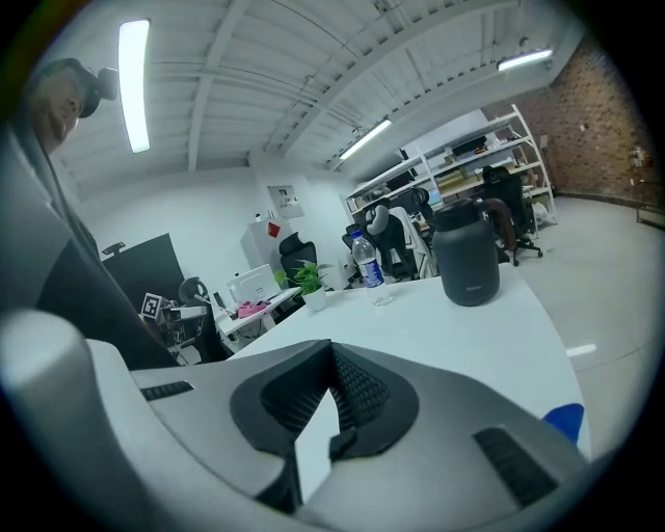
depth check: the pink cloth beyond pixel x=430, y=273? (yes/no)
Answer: No.
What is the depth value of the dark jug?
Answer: The camera is 0.25 m from the dark jug.
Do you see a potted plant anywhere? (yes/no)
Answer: Yes.
